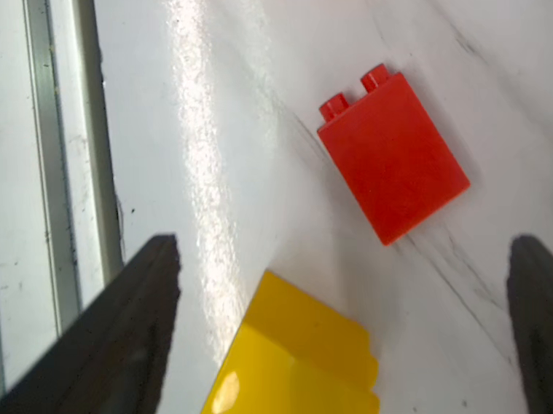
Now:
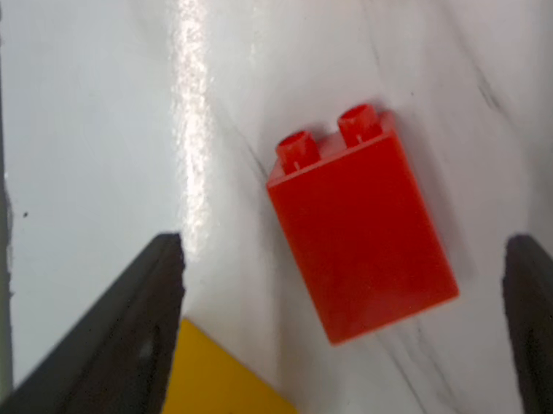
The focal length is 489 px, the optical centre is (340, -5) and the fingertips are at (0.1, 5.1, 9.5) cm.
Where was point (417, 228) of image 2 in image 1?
[431, 141]
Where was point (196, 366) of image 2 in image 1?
[278, 304]
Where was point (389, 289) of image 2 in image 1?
[419, 193]
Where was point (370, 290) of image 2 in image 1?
[405, 197]
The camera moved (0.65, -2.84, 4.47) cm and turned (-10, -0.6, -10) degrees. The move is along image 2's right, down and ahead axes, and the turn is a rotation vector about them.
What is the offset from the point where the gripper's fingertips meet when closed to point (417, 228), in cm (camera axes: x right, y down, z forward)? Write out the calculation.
Match in image 1: (431, 141)
Lens distortion: small
Corrected for the turn = (431, 141) rotated by (10, 0.6, 10) degrees = (414, 66)
Shift in y = 66 - 228 = -162 px
Pixels from centre = 66 - (-5) = 71 px
Depth = (focal length × move down - pixels from centre × move ahead) / shift = (489 × (-2.84) - 71 × 4.47) / (-162) = (-1388.76 - 317.37) / (-162) = -1706.13 / (-162) = 10.5 cm
Right of the camera ≈ 1.7 cm
Down from the camera ≈ 4.7 cm
Offset = (right, down, depth) - fingertips = (1.7, 4.7, 10.5) - (0.1, 5.1, 9.5) = (1.6, -0.4, 1.0) cm
If I closed now, would that point be between the fingertips? maybe
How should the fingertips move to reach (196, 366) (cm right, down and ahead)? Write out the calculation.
Match in image 1: (278, 304)
Lens distortion: small
Corrected for the turn = (278, 304) rotated by (10, 0.6, 10) degrees = (247, 182)
Shift in y = 182 - 366 = -184 px
Pixels from centre = 182 - (-5) = 187 px
Depth = (focal length × move down - pixels from centre × move ahead) / shift = (489 × (-2.84) - 187 × 4.47) / (-184) = (-1388.76 - 835.89) / (-184) = -2224.65 / (-184) = 12.1 cm
Right of the camera ≈ -3.6 cm
Down from the camera ≈ 8.6 cm
Offset = (right, down, depth) - fingertips = (-3.6, 8.6, 12.1) - (0.1, 5.1, 9.5) = (-3.7, 3.5, 2.6) cm
If I closed now, would that point be between the fingertips? no
